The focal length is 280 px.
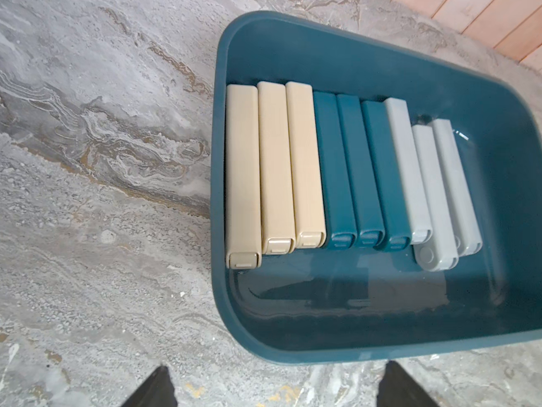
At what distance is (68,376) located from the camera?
0.184 metres

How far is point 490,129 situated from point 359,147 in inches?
6.97

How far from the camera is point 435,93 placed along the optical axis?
0.948 feet

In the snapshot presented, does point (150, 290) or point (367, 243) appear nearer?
point (150, 290)

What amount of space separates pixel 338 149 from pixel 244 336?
0.173m

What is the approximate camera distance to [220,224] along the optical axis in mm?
168

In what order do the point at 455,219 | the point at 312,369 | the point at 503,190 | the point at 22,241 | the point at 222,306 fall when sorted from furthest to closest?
the point at 503,190, the point at 455,219, the point at 312,369, the point at 22,241, the point at 222,306

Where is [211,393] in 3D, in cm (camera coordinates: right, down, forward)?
(-4.4, 13.4, 20.5)

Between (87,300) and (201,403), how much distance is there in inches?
4.23

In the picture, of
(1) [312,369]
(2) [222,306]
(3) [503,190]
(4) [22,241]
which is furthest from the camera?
(3) [503,190]

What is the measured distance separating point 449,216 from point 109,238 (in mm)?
299

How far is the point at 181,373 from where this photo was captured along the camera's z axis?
0.666ft

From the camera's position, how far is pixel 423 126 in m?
0.289

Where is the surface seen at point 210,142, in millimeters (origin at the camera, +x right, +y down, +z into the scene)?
(-55, -52, 260)

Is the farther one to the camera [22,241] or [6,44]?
[6,44]

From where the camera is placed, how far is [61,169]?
21.9cm

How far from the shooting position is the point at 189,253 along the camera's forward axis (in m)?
0.228

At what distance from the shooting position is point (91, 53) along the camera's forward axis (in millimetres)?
251

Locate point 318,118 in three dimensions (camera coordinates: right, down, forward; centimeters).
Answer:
(4.5, -7.3, 26.2)

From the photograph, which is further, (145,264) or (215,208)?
(145,264)

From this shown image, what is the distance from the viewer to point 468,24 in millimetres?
450

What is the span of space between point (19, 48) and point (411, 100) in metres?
0.356

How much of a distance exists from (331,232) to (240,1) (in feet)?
0.849
